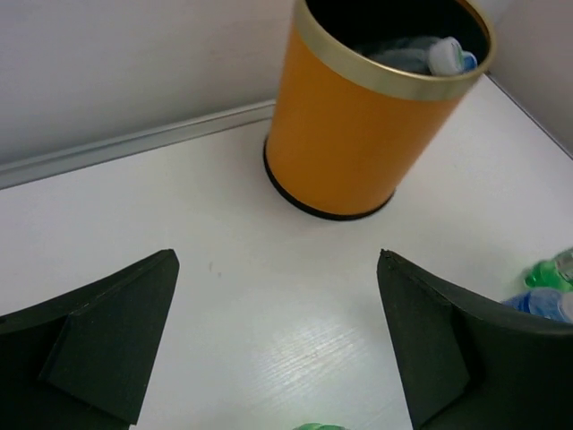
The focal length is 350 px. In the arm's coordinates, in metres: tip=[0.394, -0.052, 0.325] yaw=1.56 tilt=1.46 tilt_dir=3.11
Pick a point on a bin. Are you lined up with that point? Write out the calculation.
Bin: pixel (354, 120)
Where the gripper would land if lowered straight down: (249, 378)
Gap right in the picture ≈ 0.093 m
Gap up in the picture ≈ 0.219 m
Picture right, in the arm's axes = (cos(yaw), sin(yaw)) = (cos(1.56), sin(1.56)) = (0.011, 1.000)
Picture up, in the arm's axes = (-sin(yaw), cos(yaw)) = (-1.000, 0.011)
Move = gap right × picture right + gap up × picture up = 0.093 × (0.011, 1.000) + 0.219 × (-1.000, 0.011) = (-0.218, 0.095) m
Goal = tip + move = (0.394, -0.052) + (-0.218, 0.095) = (0.176, 0.043) m
Distance to move = √((-0.218)² + 0.095²) = 0.238 m
Lined up (within 0.02 m)? 0.238 ≥ 0.02, so no
